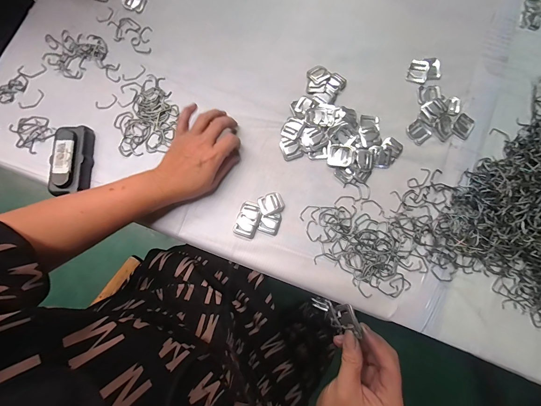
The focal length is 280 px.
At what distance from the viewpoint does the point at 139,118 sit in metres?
0.431

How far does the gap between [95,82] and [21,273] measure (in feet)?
1.105

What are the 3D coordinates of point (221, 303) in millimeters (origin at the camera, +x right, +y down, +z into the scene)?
(-74, 152, 422)

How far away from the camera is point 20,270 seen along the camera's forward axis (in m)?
0.229

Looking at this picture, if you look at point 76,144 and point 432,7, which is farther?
point 432,7

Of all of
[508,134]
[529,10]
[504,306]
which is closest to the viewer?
[504,306]

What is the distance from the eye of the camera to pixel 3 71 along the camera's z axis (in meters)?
0.449

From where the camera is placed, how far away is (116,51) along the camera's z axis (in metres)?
0.456

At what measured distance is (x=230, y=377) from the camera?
356mm

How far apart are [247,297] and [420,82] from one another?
461mm

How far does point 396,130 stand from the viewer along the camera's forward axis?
1.409 ft

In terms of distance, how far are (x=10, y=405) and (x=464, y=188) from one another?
19.87 inches

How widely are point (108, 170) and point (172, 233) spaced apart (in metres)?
0.138

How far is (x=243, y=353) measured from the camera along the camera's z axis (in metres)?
0.451

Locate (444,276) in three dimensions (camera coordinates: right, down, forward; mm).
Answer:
(245, 103, 392)

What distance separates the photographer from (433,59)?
45.3 centimetres

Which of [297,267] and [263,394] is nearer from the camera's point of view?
[297,267]

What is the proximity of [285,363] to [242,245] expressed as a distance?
264 millimetres

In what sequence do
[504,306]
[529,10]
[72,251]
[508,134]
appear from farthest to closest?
[529,10] > [508,134] > [504,306] > [72,251]

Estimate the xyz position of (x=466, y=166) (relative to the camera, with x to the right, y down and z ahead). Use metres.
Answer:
(0.295, -0.055, 0.421)

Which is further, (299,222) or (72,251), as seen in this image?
(299,222)

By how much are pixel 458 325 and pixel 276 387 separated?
0.990ft

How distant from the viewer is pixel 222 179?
411mm
